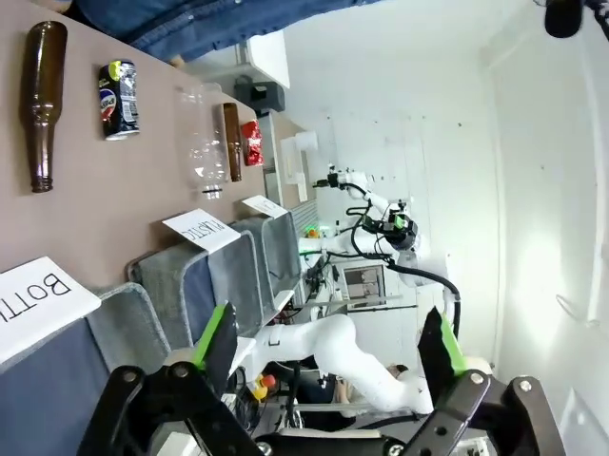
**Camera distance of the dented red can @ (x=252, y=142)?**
Around 929 mm

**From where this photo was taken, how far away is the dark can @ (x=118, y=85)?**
Around 375 mm

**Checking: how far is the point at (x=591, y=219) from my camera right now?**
Around 1495 mm

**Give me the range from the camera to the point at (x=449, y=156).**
Around 2628 mm

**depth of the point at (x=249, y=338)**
Around 659 mm

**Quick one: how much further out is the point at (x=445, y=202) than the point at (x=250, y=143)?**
Around 1762 mm

